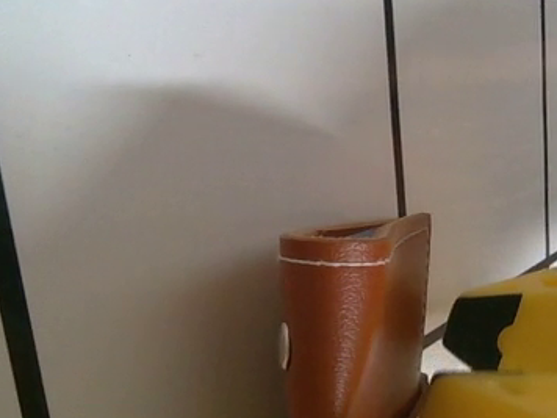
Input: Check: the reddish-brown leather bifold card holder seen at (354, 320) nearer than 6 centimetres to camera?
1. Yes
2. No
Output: 2
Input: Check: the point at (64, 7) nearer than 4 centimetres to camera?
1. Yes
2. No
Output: 2
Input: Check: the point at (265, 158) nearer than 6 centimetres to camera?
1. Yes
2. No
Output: 2
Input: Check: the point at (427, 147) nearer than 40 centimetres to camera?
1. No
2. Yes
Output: 2
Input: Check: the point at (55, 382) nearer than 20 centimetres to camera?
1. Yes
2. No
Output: 1
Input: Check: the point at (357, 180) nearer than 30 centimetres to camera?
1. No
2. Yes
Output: 2
